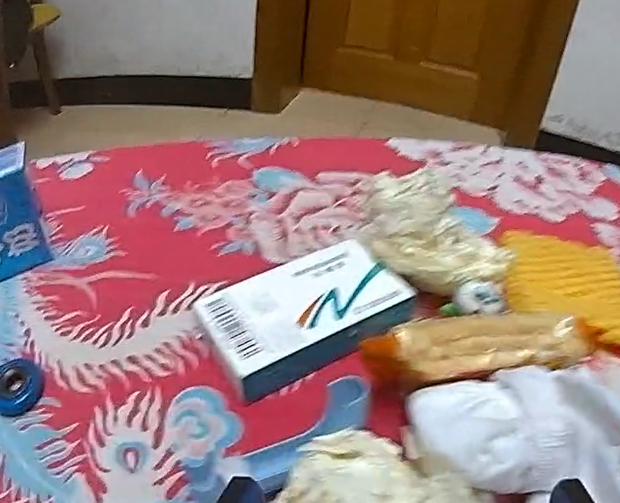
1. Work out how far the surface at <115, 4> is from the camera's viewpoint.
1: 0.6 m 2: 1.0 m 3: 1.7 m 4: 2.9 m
3
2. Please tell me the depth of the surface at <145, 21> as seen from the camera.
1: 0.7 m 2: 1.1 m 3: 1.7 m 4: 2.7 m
3
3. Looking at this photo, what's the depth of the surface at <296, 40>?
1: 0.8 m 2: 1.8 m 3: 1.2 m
2
